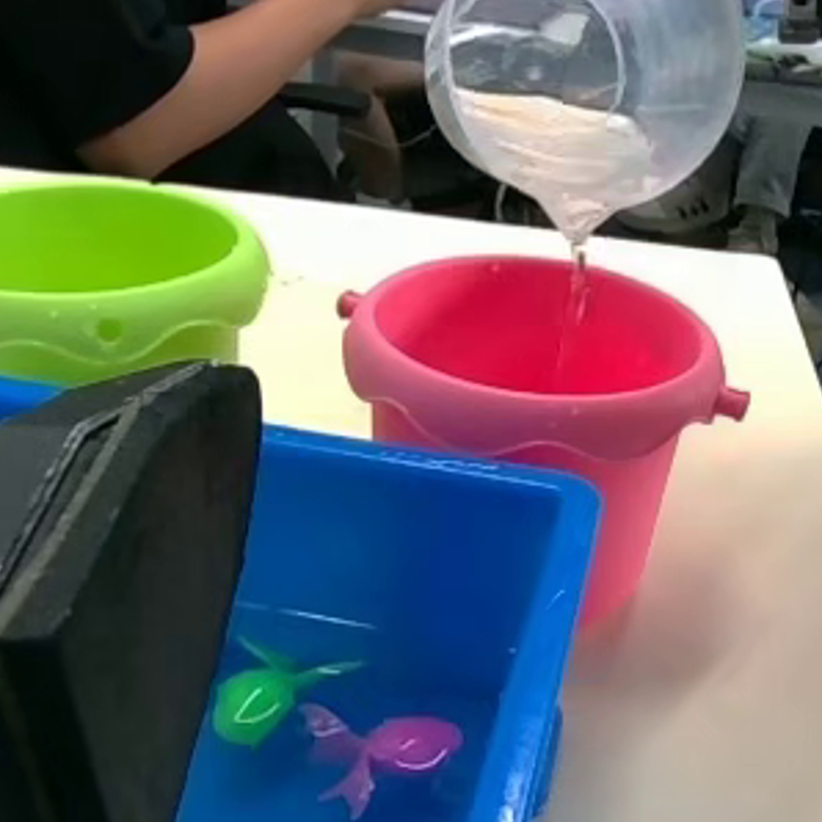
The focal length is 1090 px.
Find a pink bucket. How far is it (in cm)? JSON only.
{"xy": [539, 373], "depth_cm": 40.5}
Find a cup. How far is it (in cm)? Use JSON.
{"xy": [586, 51], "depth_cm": 34.1}
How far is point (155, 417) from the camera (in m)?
0.073
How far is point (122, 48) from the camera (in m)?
0.897
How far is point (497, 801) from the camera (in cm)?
19.9
